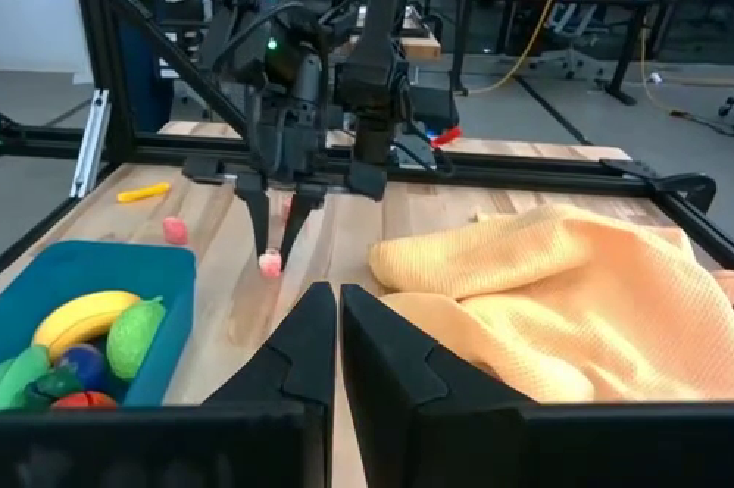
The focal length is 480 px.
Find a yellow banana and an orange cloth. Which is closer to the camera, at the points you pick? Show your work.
Yellow banana: pixel (84, 318), depth ≈ 36.1 cm
Orange cloth: pixel (564, 294), depth ≈ 41.0 cm
Compare the depths: 36.1 < 41.0
Closer to the camera: yellow banana
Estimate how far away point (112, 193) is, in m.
0.612
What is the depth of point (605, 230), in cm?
41.0
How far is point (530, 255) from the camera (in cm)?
41.1
